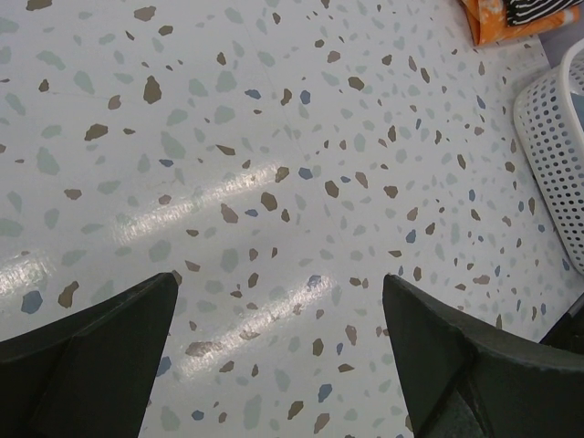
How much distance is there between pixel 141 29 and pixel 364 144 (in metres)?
0.240

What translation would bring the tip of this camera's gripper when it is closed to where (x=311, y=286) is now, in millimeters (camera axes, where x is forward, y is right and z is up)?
(193, 21, -38)

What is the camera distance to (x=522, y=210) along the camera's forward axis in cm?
49.7

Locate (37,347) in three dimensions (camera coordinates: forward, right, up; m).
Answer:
(0.073, -0.054, -0.026)

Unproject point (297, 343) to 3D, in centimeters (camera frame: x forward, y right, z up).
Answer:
(32.8, 0.0, -11.2)

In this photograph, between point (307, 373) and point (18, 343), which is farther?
point (307, 373)

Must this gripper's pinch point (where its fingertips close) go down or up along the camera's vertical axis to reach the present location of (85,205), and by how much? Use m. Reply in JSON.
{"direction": "up", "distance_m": 0.037}

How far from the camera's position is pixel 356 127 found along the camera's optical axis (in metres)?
0.390

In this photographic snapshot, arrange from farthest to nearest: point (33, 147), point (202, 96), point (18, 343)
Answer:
point (202, 96)
point (33, 147)
point (18, 343)

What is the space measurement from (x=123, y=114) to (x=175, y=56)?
7.3 centimetres

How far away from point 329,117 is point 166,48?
0.553 feet

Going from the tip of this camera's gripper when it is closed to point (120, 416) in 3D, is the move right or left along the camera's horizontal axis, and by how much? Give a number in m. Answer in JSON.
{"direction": "left", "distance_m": 0.042}

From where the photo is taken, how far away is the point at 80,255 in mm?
263

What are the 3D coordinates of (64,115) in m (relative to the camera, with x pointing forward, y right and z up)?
(0.270, -0.180, 0.082)

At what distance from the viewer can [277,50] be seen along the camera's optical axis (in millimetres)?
360

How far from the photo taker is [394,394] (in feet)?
1.199

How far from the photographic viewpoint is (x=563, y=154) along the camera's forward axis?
45.8 cm

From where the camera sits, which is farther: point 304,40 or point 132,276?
point 304,40

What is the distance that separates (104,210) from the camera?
0.274 meters

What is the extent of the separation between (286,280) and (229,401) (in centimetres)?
11.3

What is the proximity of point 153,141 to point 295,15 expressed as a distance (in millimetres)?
207

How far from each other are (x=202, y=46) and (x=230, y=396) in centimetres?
31.0

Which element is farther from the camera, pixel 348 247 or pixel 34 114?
pixel 348 247

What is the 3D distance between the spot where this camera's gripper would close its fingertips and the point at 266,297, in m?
0.179

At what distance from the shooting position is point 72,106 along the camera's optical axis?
274 millimetres

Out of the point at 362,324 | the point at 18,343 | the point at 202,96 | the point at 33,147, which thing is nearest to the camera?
the point at 18,343

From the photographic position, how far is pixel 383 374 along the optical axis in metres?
0.363
